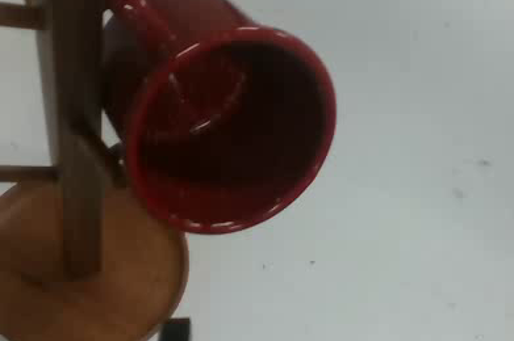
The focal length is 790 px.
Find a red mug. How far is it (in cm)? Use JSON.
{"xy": [221, 105], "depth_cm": 43.0}
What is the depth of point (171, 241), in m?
0.57
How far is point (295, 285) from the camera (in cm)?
58.7
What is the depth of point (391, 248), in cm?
61.2
